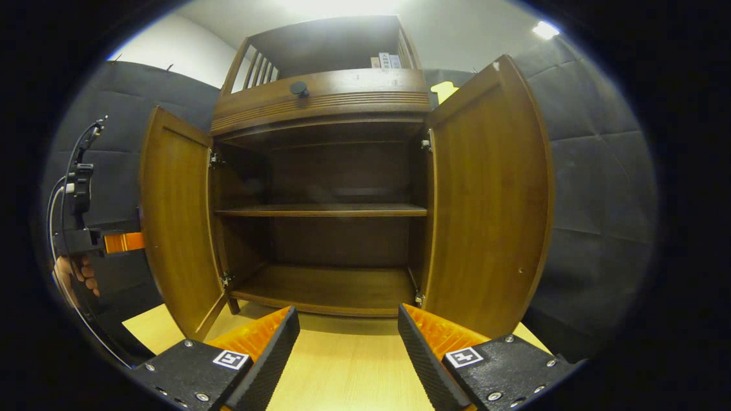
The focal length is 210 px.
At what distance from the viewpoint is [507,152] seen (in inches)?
6.87

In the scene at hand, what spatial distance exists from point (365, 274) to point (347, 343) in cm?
30.5

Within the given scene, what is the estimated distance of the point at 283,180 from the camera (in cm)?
75.1

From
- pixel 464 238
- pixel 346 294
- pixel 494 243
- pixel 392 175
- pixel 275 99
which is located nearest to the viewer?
pixel 494 243

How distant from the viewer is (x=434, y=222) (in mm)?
404

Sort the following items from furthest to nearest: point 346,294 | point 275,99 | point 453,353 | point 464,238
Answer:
point 346,294 → point 275,99 → point 464,238 → point 453,353

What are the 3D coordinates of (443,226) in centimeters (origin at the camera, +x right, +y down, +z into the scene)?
(14.6, 4.3, 36.3)

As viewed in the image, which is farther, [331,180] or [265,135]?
[331,180]

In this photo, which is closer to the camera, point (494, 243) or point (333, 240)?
point (494, 243)

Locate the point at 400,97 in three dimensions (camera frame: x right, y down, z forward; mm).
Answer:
(80, -268, 394)

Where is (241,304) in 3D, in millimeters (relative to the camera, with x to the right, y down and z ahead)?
(-410, 373, 525)

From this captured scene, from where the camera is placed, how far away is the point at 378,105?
0.395 m

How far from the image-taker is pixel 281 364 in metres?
0.080

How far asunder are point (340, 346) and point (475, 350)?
1.570 ft

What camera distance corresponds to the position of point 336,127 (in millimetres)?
448

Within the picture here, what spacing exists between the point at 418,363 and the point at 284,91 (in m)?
0.566

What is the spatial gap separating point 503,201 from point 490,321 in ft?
0.527

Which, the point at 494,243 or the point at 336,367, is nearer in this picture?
the point at 494,243

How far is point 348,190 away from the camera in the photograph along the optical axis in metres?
0.747

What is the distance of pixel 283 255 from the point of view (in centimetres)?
77.3

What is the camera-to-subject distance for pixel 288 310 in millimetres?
129

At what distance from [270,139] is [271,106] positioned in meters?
0.122

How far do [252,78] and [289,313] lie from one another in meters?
0.915
